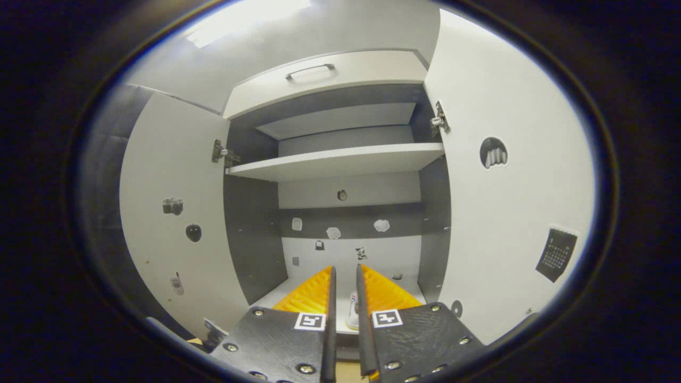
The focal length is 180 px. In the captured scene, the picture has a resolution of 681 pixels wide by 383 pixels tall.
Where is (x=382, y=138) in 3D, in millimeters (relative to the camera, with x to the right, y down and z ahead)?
(140, -220, 537)

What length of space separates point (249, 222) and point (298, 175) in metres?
0.214

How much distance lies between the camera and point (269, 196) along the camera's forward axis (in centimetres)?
55.1

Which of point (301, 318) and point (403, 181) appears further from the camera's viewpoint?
point (403, 181)

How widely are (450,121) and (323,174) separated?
370 millimetres

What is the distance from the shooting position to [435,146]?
260 mm

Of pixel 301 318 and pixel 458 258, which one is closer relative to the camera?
pixel 301 318

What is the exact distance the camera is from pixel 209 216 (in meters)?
0.292

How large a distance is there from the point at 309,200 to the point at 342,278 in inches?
13.31

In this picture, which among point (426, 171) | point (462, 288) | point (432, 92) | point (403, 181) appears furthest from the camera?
point (403, 181)

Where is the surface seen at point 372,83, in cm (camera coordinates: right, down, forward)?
(6.2, -25.8, 27.0)

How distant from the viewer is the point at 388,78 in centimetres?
25.7

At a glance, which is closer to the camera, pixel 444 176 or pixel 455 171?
pixel 455 171

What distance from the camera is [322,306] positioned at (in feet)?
0.264

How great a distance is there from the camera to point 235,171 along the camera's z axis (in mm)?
357

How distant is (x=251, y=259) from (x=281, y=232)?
0.628 feet

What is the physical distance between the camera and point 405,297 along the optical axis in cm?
8.4

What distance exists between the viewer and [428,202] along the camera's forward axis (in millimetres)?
421

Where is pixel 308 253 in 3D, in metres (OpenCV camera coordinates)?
(-0.118, 0.235, 0.572)

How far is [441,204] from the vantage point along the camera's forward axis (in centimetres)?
31.9

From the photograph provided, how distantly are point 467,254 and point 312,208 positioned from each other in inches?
19.33

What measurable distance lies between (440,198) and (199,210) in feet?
1.688

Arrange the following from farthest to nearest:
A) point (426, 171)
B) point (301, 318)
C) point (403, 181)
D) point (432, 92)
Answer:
point (403, 181) > point (426, 171) > point (432, 92) > point (301, 318)
